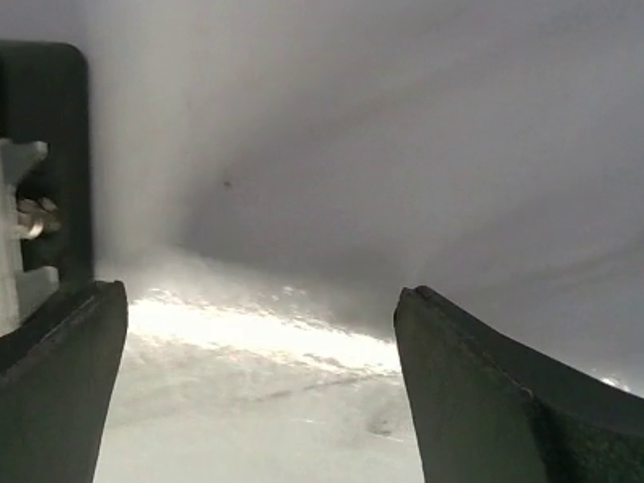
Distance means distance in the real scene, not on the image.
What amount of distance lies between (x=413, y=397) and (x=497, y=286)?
0.142ft

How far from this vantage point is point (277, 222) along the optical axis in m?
0.170

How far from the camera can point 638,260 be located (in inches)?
6.34

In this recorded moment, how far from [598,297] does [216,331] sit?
101 mm

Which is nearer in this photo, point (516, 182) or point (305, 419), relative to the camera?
point (516, 182)

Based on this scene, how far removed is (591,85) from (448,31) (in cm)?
3.5

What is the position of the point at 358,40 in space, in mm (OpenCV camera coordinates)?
(9, -49, 153)

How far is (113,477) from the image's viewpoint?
197 millimetres

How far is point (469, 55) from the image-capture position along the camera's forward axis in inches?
5.95

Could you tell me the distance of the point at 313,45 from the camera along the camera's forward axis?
0.506 ft

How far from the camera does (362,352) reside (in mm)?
177

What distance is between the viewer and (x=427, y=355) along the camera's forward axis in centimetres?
12.8

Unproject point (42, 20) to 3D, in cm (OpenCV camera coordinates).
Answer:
(-7.3, -5.8, 15.9)

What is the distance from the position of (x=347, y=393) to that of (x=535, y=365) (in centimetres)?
9.2

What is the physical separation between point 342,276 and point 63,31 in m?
0.098

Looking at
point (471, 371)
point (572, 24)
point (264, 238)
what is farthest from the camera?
point (264, 238)

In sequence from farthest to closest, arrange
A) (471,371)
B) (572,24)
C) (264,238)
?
(264,238), (572,24), (471,371)

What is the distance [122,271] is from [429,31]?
4.11 inches

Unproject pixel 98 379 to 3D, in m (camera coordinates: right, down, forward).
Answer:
(-0.045, 0.028, 0.127)

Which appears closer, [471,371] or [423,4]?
[471,371]

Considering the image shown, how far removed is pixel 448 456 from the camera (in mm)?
115

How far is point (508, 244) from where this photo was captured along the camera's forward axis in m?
0.164

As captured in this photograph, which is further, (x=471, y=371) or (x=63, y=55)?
(x=63, y=55)
